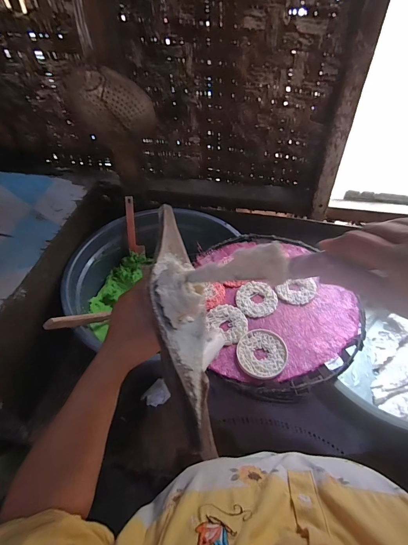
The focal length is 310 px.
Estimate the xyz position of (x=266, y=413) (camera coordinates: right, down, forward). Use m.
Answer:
(0.127, 0.288, 0.639)

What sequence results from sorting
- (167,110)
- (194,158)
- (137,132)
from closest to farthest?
(137,132)
(167,110)
(194,158)

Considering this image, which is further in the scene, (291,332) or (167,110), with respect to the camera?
(167,110)

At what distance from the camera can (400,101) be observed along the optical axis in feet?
3.341

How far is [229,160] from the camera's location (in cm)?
90.6

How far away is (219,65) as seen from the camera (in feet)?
2.422

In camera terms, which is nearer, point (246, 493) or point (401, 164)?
point (246, 493)

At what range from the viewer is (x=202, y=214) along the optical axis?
77.9 centimetres

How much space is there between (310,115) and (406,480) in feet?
2.614

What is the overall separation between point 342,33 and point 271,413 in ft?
2.570

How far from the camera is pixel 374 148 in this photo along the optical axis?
3.801ft

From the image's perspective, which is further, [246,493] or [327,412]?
[327,412]

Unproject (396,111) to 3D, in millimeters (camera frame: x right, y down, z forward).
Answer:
(641, -537, 1040)

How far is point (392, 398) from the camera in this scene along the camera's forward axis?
646 millimetres

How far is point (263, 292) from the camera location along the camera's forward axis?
620 mm

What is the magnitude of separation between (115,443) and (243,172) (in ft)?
2.497

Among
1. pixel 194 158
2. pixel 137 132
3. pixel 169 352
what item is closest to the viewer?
pixel 169 352

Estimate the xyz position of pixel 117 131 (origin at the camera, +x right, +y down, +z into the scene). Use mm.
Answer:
(-192, -311, 689)

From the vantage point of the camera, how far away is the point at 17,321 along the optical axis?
569mm

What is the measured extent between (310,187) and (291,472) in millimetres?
745

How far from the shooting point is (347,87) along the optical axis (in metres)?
0.638

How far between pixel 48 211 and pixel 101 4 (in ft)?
1.384

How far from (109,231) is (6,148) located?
54.3cm
